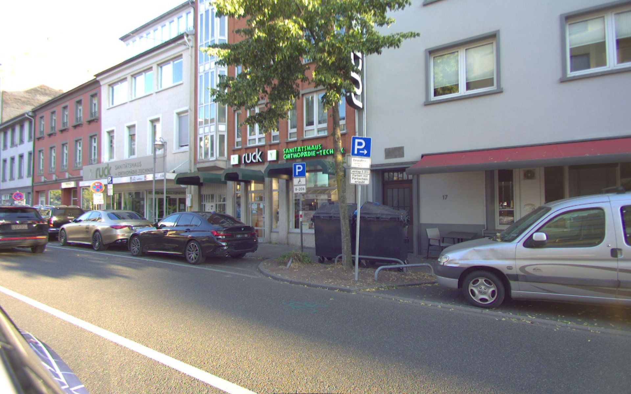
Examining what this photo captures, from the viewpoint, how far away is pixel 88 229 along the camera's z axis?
12149 mm

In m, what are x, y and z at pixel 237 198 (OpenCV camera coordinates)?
(-3.40, 0.13, 15.18)

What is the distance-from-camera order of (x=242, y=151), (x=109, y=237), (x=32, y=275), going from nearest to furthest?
(x=32, y=275)
(x=109, y=237)
(x=242, y=151)

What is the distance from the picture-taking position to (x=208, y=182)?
13.9m

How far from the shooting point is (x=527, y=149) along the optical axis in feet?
26.8

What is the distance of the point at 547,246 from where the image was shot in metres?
4.57

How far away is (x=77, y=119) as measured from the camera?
23.9m

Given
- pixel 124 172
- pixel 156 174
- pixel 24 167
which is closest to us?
pixel 156 174

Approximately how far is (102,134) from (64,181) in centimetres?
612

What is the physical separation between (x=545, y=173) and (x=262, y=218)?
11119 millimetres

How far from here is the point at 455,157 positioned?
8779 millimetres

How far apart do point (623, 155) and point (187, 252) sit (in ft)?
32.5

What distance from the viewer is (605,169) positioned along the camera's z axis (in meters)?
7.73

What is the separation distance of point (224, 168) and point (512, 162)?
1124 centimetres

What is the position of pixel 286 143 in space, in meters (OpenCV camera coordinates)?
(-0.96, -2.02, 12.96)

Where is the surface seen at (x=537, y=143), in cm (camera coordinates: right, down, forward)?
(579, -128, 836)

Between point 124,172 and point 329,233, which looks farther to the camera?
point 124,172

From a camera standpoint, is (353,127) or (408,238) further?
(353,127)

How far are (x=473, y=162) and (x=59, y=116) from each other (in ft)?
97.7

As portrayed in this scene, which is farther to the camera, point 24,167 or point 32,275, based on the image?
point 24,167

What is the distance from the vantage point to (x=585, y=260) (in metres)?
4.36

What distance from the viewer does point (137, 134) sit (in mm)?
19093

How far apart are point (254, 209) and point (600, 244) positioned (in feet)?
37.7
